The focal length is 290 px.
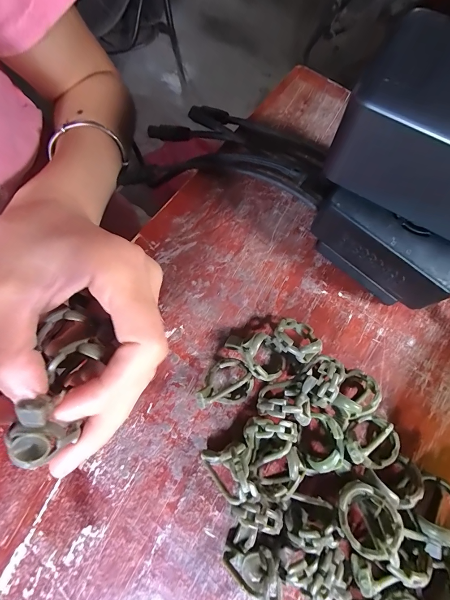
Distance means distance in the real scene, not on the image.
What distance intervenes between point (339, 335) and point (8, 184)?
0.747 feet

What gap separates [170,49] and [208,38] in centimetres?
21.7

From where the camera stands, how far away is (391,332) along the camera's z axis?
0.18 meters

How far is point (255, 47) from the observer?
1214 millimetres

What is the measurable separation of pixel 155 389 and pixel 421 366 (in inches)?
6.18

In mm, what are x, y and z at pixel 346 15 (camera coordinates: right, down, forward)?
(423, -989, 962)

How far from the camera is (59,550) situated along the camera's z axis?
16.3 centimetres

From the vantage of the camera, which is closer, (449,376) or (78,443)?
(78,443)

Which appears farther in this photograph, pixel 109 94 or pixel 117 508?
pixel 109 94

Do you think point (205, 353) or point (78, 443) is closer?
point (78, 443)

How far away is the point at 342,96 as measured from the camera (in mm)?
216

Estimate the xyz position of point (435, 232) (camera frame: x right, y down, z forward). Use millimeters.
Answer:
(98, -32, 133)

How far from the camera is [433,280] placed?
0.13 m

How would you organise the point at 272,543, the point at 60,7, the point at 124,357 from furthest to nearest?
the point at 60,7, the point at 272,543, the point at 124,357

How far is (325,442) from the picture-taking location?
0.17 metres

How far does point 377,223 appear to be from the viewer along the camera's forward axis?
14.0cm

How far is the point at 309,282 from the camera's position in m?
0.19

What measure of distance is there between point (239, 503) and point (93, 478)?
84mm

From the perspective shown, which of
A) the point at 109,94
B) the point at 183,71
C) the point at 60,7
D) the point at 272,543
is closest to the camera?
the point at 272,543

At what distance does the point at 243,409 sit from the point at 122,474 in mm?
75

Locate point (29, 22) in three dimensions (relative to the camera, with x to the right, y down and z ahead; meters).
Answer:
(-0.112, -0.160, 0.166)

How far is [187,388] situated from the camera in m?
0.18

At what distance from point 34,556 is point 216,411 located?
11.8 cm
